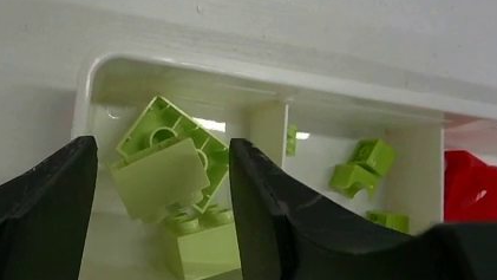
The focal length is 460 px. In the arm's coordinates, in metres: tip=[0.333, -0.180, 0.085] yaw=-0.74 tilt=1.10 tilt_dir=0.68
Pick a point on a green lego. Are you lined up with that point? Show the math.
Green lego: at (201, 249)
Where the gripper would land if lowered straight down: (157, 152)
Error right in the picture ≈ 0.024 m
Error up in the picture ≈ -0.038 m
Picture right, in the arm's axes = (cos(yaw), sin(yaw)) = (cos(-0.74), sin(-0.74)) = (0.738, -0.674)
Picture up, in the arm's axes = (-sin(yaw), cos(yaw)) = (0.674, 0.738)
Move = error right × picture right + error up × picture up = 0.024 × (0.738, -0.674) + (-0.038) × (0.674, 0.738) = (-0.008, -0.044) m
New position = tip + move = (0.333, -0.180) + (-0.008, -0.044) = (0.325, -0.224) m
Distance to move = √((-0.008)² + (-0.044)²) = 0.045 m
Lined up (within 0.02 m)? 0.045 ≥ 0.02, so no
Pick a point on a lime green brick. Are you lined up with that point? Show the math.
Lime green brick: at (351, 178)
Where the gripper would land if lowered straight down: (157, 152)
Error right in the picture ≈ 0.108 m
Error up in the picture ≈ -0.010 m
Picture right, in the arm's axes = (cos(yaw), sin(yaw)) = (cos(-0.74), sin(-0.74)) = (0.738, -0.674)
Picture up, in the arm's axes = (-sin(yaw), cos(yaw)) = (0.674, 0.738)
Move = error right × picture right + error up × picture up = 0.108 × (0.738, -0.674) + (-0.010) × (0.674, 0.738) = (0.073, -0.080) m
New position = tip + move = (0.333, -0.180) + (0.073, -0.080) = (0.406, -0.260) m
Distance to move = √(0.073² + (-0.080)²) = 0.108 m
Lined up (within 0.02 m)? 0.108 ≥ 0.02, so no
